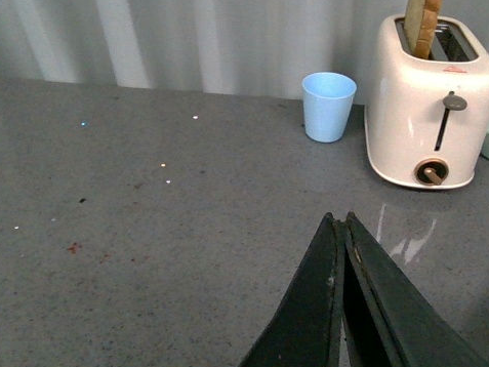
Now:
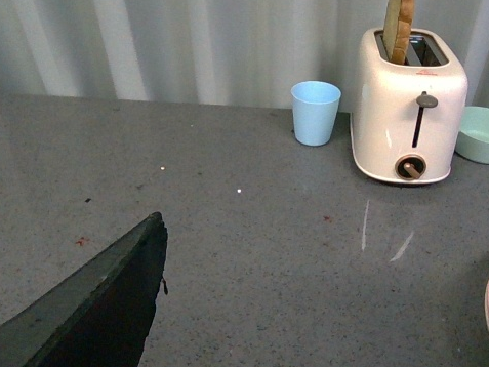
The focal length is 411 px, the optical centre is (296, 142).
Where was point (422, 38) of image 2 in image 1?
[447, 27]
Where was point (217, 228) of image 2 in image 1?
[220, 235]
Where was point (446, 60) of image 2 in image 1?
[475, 55]
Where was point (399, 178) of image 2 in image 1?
[418, 183]
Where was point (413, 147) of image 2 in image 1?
[436, 150]
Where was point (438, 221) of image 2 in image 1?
[460, 232]
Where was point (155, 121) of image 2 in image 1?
[156, 111]
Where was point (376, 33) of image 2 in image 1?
[397, 21]
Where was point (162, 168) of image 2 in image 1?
[163, 165]
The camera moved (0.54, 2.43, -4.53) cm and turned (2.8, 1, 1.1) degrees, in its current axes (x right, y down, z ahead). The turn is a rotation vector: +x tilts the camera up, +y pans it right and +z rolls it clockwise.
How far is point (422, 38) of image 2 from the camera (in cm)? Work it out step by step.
Same point in image 1: (447, 27)
Lens distortion: small
With the camera's turn undone = (447, 27) rotated by (-2.8, -1, -1.1) degrees = (435, 46)
Parallax in x = 435 - 422 = 13 px
Pixels from centre = 435 - 296 = 139 px
Depth = (focal length * move right - pixels from centre * move ahead) / parallax = (411 * 0.54 - 139 * (-4.53)) / 13 = (221.94 - (-629.67)) / 13 = 851.61 / 13 = 65.5 cm
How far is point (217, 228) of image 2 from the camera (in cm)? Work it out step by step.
Same point in image 1: (220, 235)
Lens distortion: small
With the camera's turn undone = (220, 235) rotated by (-2.8, -1, -1.1) degrees = (214, 258)
Parallax in y = 258 - 228 = 30 px
Pixels from centre = 258 - 142 = 116 px
Depth = (focal length * move down - pixels from centre * move ahead) / parallax = (411 * 2.43 - 116 * (-4.53)) / 30 = (998.73 - (-525.48)) / 30 = 1524.21 / 30 = 50.8 cm
